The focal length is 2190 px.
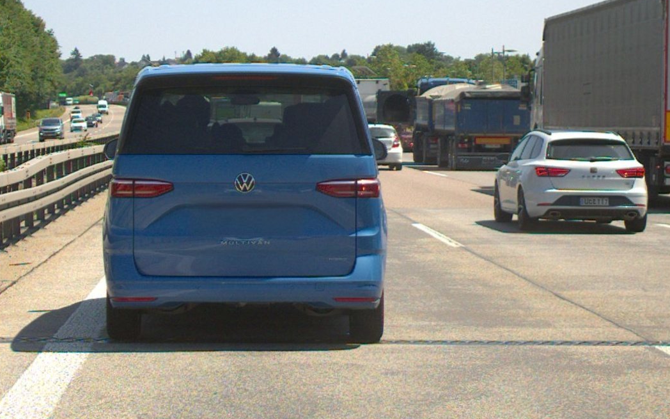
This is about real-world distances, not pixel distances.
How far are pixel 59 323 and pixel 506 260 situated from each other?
8.54 meters

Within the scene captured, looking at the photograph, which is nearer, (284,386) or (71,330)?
(284,386)

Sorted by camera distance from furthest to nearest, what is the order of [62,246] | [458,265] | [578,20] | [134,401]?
[578,20]
[62,246]
[458,265]
[134,401]

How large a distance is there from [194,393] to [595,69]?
35.7m

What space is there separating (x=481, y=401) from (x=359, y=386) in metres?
0.84

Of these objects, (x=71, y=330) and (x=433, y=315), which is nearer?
(x=71, y=330)

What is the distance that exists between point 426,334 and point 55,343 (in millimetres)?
2655

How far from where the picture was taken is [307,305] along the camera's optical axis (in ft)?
45.5

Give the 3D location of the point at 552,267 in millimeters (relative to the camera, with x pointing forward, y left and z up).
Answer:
(22238, -2193, -579)

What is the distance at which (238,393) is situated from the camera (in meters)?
11.8

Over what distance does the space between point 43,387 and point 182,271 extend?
208 cm

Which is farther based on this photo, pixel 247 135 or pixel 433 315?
pixel 433 315

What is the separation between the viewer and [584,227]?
100 feet

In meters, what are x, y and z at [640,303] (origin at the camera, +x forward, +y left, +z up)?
(18.01, -2.50, -0.76)

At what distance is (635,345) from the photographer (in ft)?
47.9

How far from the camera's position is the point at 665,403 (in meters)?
11.6

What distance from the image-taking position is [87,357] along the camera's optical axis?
528 inches

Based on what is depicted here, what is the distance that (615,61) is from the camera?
44344 millimetres

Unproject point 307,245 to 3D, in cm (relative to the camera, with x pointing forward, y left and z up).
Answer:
(1383, 18, -23)

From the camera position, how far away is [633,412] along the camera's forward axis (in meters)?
11.2

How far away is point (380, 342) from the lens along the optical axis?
47.7 ft

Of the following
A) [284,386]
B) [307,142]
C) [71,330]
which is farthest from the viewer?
[71,330]

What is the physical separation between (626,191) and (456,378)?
17212 mm
